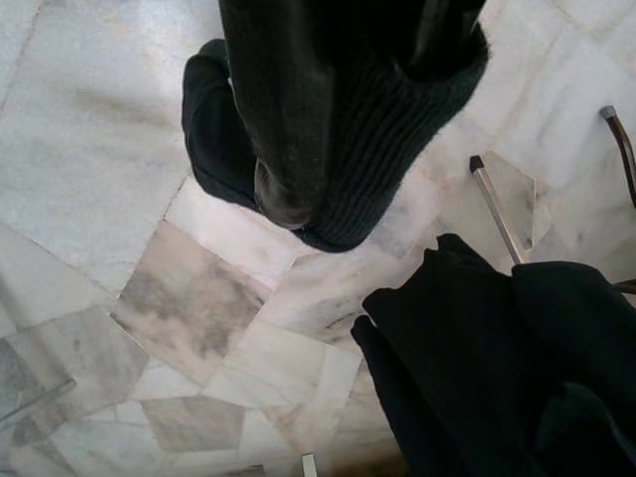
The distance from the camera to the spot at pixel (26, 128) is 0.72 meters.
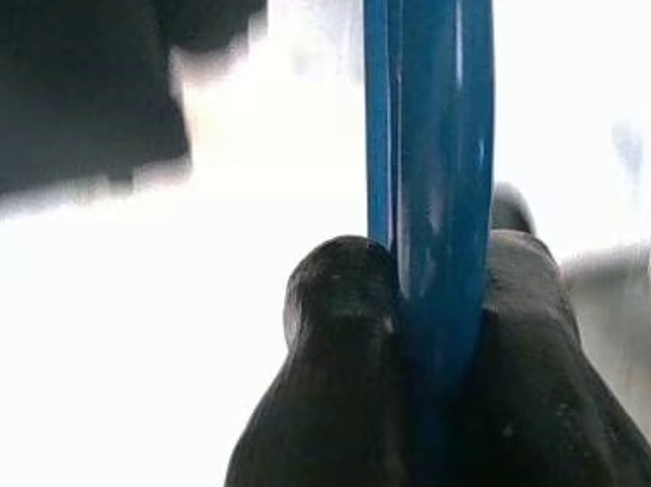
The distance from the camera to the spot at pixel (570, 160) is 0.59 meters.
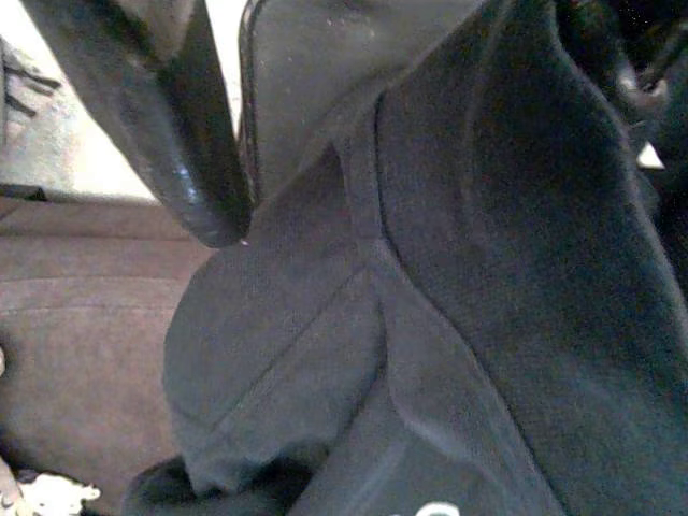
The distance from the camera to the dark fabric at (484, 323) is 0.08 meters.
